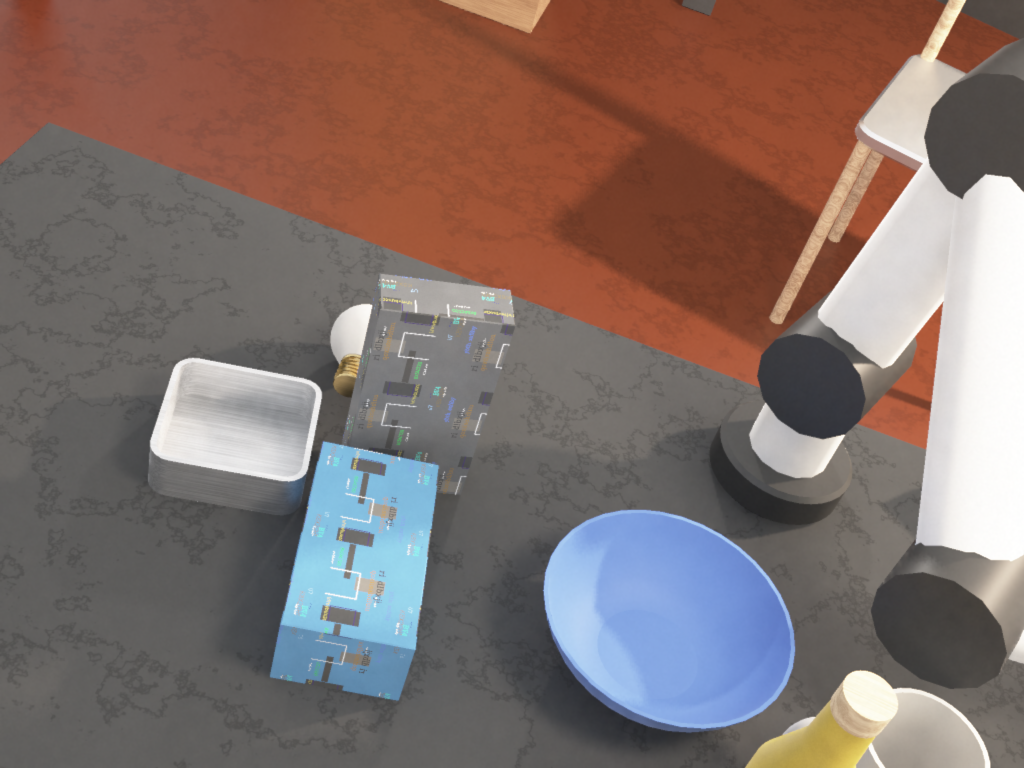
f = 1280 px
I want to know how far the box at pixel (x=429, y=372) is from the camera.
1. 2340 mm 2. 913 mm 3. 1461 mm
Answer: 2. 913 mm
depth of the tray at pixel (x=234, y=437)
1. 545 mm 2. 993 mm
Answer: 2. 993 mm
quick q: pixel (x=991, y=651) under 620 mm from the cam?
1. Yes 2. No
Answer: 2. No
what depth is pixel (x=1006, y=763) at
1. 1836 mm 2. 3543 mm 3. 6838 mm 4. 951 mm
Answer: 4. 951 mm
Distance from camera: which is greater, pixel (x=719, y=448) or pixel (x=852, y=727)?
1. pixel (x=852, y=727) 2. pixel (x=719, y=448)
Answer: 2. pixel (x=719, y=448)
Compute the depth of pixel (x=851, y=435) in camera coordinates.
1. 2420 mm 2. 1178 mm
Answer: 2. 1178 mm
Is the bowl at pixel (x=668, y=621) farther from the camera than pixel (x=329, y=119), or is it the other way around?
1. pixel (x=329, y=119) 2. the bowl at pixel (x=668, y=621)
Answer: 1. pixel (x=329, y=119)
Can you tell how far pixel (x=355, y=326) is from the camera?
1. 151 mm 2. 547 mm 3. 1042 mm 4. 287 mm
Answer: 3. 1042 mm
